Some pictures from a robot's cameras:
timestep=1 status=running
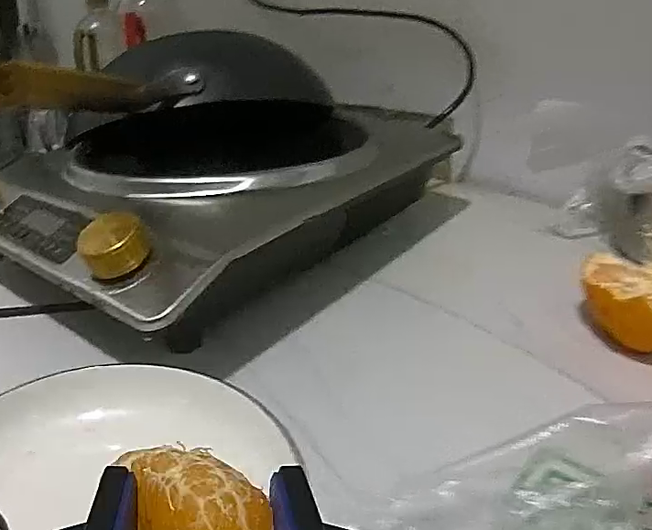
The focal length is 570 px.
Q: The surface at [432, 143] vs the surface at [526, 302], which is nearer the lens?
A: The nearer one is the surface at [526, 302].
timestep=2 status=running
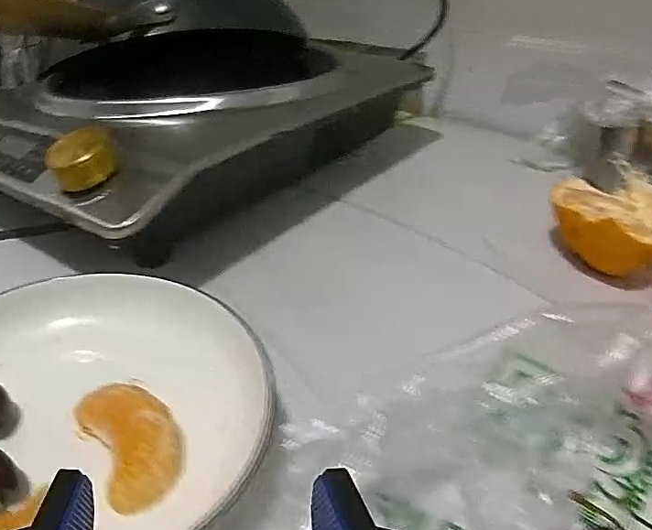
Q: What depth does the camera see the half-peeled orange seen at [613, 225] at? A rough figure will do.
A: Depth: 0.34 meters.
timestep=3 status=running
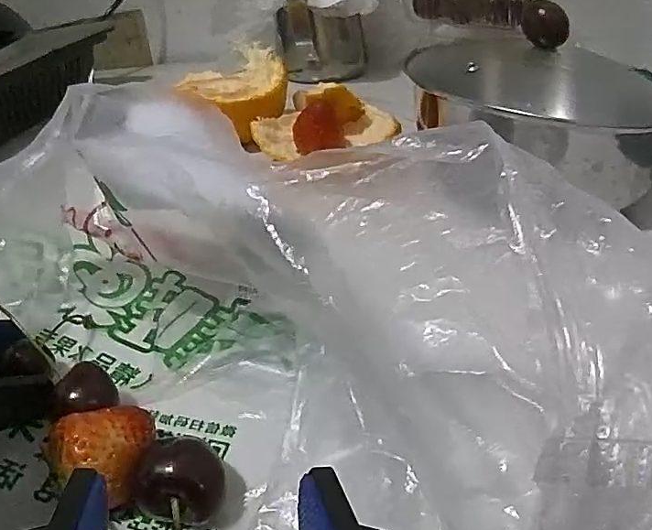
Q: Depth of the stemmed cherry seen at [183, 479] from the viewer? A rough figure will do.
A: Close to 0.15 meters.
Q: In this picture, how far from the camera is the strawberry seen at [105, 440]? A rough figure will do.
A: About 0.15 meters from the camera.
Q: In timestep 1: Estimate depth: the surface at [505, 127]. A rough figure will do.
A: It's roughly 0.62 meters from the lens.
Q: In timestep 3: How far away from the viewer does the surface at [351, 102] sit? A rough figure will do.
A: The depth is 0.35 meters.
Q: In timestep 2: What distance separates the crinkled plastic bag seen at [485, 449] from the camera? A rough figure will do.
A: It's 0.22 meters away.
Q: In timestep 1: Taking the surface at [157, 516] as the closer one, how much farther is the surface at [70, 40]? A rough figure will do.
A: About 0.80 meters.
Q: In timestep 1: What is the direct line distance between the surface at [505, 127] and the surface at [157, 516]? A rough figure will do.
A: It comes to 0.61 meters.
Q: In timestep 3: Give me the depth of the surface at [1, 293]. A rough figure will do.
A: It's roughly 0.24 meters from the lens.
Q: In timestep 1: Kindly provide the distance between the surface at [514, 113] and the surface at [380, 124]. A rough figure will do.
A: 0.18 meters or so.
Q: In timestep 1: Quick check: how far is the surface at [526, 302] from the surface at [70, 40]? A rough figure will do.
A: Estimated: 0.89 meters.
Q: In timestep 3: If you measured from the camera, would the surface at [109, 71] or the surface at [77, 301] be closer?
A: That's the surface at [77, 301].
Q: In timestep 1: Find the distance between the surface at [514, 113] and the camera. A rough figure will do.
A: The depth is 0.61 meters.
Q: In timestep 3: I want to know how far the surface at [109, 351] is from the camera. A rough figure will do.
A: 0.23 meters.
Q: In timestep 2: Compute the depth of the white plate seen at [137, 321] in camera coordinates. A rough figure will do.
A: 0.27 meters or so.
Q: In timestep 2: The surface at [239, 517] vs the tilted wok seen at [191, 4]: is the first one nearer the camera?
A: yep
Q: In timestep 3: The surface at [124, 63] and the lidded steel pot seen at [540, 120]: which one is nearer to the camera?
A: The lidded steel pot seen at [540, 120], it seems.
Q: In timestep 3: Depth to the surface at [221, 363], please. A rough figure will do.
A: Somewhere near 0.21 meters.
